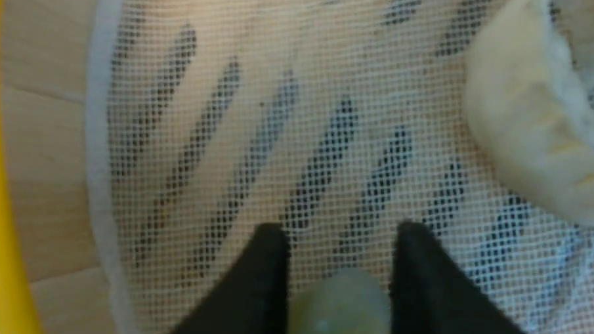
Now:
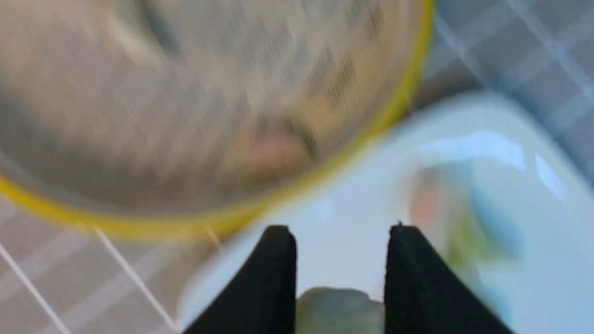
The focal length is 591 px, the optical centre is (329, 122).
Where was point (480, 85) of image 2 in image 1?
out of view
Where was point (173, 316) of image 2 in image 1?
out of view
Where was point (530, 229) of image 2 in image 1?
out of view
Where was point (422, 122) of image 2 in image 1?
out of view
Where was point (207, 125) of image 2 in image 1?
out of view
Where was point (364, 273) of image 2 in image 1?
out of view
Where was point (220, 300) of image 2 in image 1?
on the gripper
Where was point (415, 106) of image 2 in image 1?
out of view
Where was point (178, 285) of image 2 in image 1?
out of view
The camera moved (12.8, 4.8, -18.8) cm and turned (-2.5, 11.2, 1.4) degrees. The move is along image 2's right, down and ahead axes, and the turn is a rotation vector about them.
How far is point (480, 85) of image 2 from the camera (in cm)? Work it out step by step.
Same point in image 1: out of view, so can't triangulate
Depth by eye: about 35.7 cm
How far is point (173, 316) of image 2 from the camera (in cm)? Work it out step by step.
Same point in image 1: out of view, so can't triangulate
Depth by eye: about 32.8 cm
